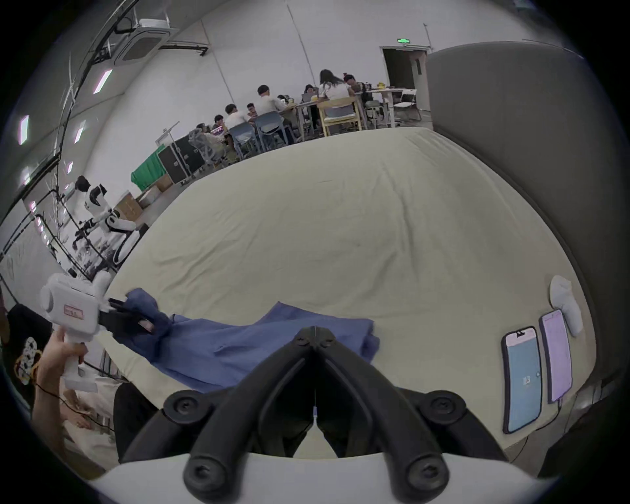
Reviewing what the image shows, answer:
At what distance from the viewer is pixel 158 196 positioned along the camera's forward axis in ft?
17.663

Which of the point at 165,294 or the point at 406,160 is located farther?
the point at 406,160

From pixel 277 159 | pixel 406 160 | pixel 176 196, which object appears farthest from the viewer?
pixel 176 196

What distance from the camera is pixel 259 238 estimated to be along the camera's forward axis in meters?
0.485

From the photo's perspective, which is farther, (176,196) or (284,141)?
(176,196)

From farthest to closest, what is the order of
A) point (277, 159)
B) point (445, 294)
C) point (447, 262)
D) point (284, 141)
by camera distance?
point (284, 141)
point (277, 159)
point (447, 262)
point (445, 294)

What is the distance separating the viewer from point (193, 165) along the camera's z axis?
172.12 inches

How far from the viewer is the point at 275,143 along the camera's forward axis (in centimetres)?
315.0

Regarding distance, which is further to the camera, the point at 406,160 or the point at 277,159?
the point at 277,159

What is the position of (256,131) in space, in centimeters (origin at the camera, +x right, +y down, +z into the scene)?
(-104.9, -216.5, 279.4)

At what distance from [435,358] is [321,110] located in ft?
9.761

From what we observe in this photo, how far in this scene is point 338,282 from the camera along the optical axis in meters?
0.327

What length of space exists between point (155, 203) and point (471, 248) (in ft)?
24.184

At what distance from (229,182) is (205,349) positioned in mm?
966

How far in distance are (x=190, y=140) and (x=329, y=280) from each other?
4.252m

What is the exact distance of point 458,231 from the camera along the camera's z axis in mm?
322

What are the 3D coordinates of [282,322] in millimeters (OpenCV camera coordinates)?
(-53, 114, 290)

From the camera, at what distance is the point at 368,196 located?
48.4cm

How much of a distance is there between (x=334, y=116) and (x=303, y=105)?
0.841m

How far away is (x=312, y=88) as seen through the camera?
3.240 m

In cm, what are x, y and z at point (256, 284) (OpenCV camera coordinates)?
(-12.2, 6.7, 37.5)

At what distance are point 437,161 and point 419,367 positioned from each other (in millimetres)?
675

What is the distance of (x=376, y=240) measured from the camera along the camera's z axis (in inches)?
14.57
